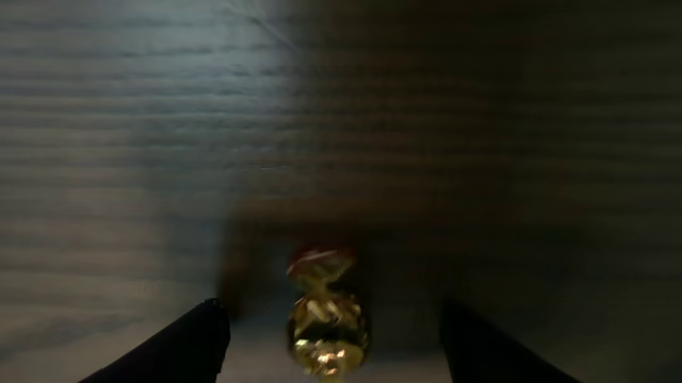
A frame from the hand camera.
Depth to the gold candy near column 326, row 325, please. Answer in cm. Looking through the camera, the gold candy near column 326, row 325 is about 8.6 centimetres away.
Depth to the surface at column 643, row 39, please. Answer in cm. Looking through the camera, the surface at column 643, row 39 is about 6.7 centimetres away.
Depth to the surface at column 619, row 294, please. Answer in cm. Looking through the camera, the surface at column 619, row 294 is about 9.3 centimetres away.
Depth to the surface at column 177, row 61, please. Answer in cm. Looking through the camera, the surface at column 177, row 61 is about 7.0 centimetres away.
